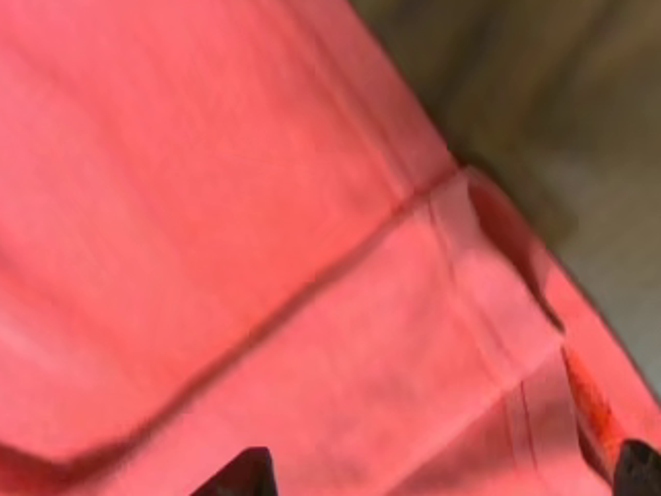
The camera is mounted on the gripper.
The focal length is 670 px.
point (299, 50) further from lens than point (106, 488)
No
Which one is farther, camera-wise: point (99, 239) or point (546, 233)?
point (99, 239)
Which has the lower depth value, point (176, 429) or point (557, 412)?
point (557, 412)
Depth of point (229, 54) from the viewer in millimetres? Just the number.
189
